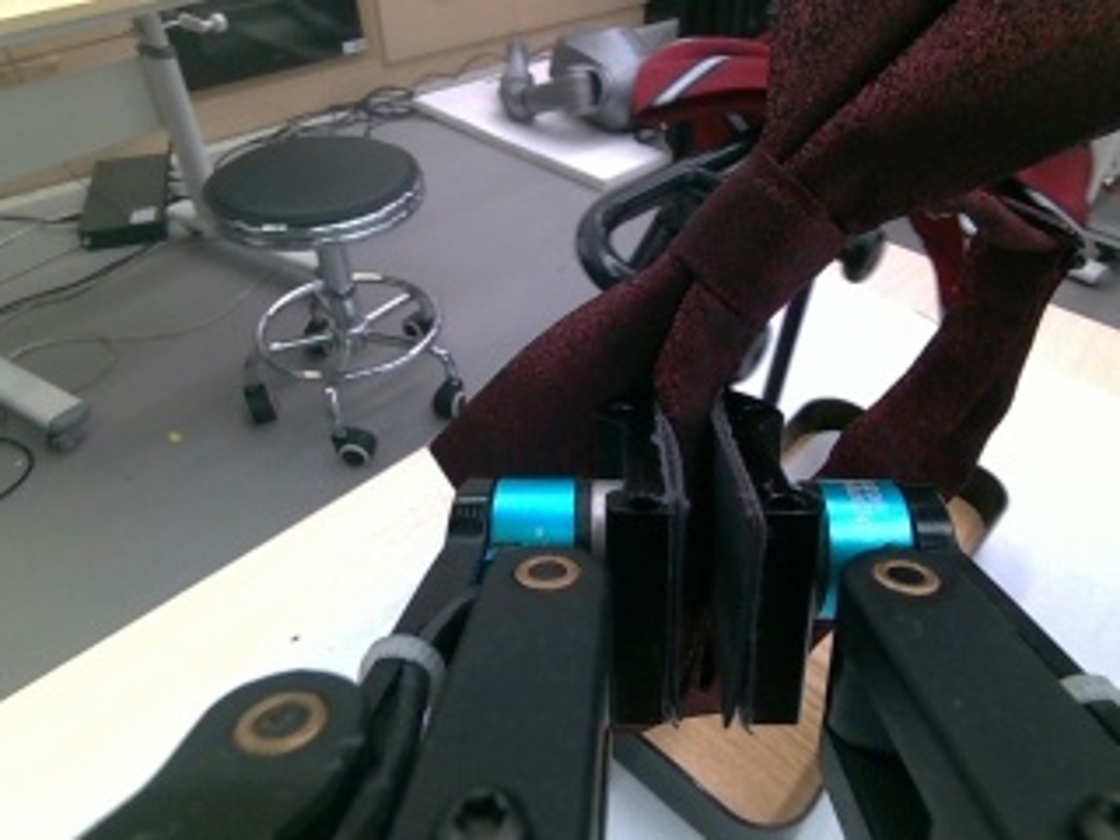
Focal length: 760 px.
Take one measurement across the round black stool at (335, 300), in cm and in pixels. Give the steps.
Real size ≈ 51.7 cm
Endpoints: (303, 139), (367, 458)
Size in the image = √((367 - 303)² + (458 - 139)²) = 325 px
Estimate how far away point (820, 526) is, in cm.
8.1
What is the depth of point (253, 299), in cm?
161.4
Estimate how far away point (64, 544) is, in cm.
112.2
